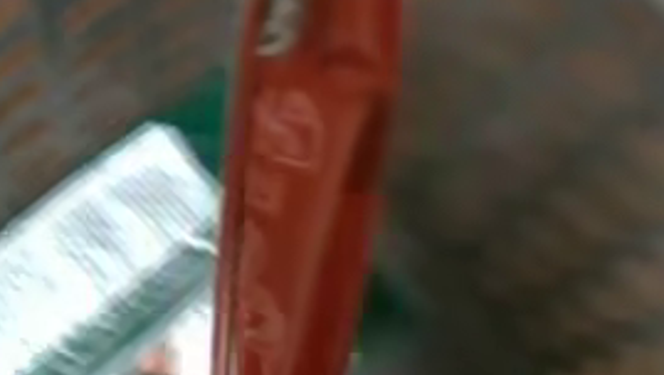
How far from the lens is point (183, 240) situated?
337 millimetres

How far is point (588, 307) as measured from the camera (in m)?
0.325

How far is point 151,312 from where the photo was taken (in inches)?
12.70

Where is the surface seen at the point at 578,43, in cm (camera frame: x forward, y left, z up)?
(26.1, -7.5, 4.3)

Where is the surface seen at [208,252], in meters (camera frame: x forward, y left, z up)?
(0.339, 0.053, -0.028)

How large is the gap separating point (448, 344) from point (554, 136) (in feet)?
0.398

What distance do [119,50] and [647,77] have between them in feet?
0.566

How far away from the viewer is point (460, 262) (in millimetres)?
370

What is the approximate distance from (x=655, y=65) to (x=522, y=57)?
4.6 centimetres

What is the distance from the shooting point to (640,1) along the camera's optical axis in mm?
239

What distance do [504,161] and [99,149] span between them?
16.1cm

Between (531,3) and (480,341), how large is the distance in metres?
0.167

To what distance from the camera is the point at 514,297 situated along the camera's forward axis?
0.356 metres

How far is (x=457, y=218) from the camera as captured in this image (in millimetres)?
353

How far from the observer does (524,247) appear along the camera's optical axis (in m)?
0.333

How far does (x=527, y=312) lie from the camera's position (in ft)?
1.166

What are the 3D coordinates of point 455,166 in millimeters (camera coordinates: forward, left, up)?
(336, -49, 8)
